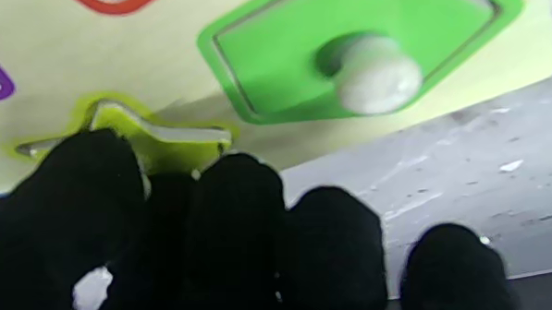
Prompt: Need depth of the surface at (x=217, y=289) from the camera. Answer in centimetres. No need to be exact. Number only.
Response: 10

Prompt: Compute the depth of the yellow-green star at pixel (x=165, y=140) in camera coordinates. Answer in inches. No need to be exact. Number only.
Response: 4

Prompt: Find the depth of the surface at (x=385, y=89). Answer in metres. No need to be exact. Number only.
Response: 0.09

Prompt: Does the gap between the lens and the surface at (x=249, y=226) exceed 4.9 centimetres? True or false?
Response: true

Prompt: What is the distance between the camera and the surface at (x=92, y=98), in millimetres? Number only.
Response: 97

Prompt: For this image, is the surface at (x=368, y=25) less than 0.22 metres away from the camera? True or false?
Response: true

